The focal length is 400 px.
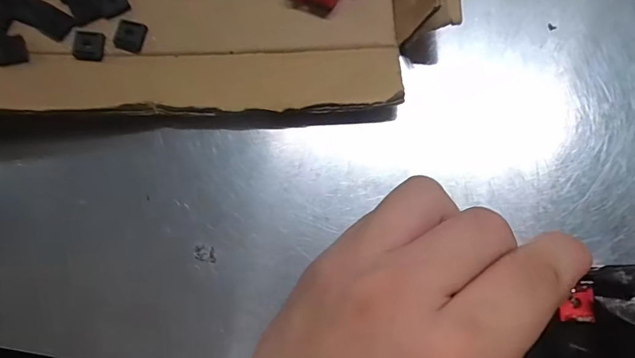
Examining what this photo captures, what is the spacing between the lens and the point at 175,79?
19.4 centimetres

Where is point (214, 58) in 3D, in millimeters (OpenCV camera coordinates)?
(-51, -60, 199)

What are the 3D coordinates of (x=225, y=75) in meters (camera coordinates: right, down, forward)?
(-0.044, -0.050, 0.195)

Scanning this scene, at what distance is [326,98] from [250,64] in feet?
0.14

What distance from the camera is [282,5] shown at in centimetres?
20.8

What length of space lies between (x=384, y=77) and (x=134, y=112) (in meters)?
0.12

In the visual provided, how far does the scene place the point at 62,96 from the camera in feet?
0.61

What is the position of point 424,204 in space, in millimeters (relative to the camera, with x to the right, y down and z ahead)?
(39, 9, 147)

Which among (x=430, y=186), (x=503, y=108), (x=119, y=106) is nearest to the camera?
(x=430, y=186)

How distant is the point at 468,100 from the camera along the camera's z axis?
1.327ft

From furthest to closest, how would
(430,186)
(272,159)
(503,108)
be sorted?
(272,159) → (503,108) → (430,186)

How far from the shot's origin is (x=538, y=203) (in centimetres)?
39.6

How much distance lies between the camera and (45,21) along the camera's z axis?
20.0cm

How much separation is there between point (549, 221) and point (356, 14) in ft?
1.00

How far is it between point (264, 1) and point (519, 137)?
0.982 ft

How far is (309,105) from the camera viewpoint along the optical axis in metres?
0.19

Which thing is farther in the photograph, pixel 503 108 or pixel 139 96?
pixel 503 108

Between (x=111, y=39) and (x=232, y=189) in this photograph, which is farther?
(x=232, y=189)

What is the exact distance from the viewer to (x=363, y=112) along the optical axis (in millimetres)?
189

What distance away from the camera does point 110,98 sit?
18.8 cm

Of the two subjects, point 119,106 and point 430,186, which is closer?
point 430,186

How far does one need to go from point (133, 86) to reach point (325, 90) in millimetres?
91

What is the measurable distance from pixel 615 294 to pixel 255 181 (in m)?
0.34
